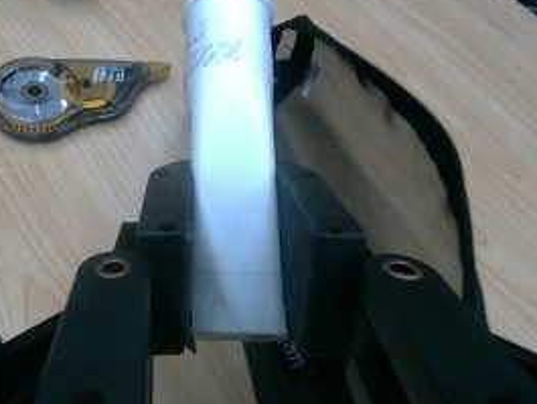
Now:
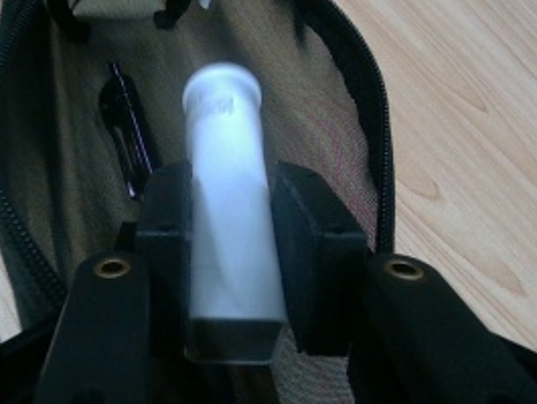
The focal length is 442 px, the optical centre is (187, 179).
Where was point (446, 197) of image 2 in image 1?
[493, 243]
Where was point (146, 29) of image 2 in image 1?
hidden
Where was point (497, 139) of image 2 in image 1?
[530, 200]
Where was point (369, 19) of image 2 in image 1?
hidden
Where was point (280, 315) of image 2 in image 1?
on the gripper
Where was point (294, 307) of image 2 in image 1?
on the gripper
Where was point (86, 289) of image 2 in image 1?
on the gripper
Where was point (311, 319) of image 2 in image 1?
on the gripper
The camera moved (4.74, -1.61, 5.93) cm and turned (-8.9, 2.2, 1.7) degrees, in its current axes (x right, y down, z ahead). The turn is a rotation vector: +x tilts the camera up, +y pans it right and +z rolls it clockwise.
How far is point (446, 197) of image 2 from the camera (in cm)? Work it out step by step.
Same point in image 1: (493, 243)
Lens distortion: small
With the camera's turn undone = (493, 243) rotated by (8.9, -2.2, -1.7) degrees = (467, 165)
Disparity in y = 165 - 197 = -32 px
Pixels from centre = 165 - 179 = -14 px
Depth = (focal length × move down - pixels from centre × move ahead) / disparity = (442 × (-1.61) - (-14) × 5.93) / (-32) = (-711.62 - (-83.02)) / (-32) = -628.6 / (-32) = 19.6 cm
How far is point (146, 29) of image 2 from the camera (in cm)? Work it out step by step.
Same point in image 1: hidden, so can't triangulate
Depth by eye ≈ 19.8 cm
